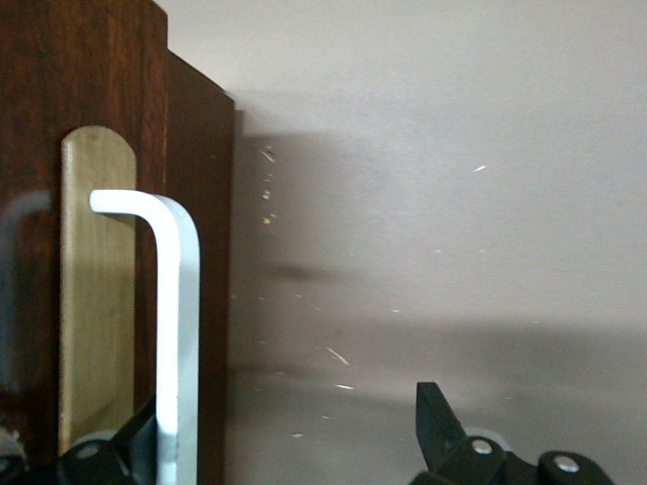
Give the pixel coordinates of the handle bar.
x=177, y=333
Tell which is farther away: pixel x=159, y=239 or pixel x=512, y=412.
pixel x=512, y=412
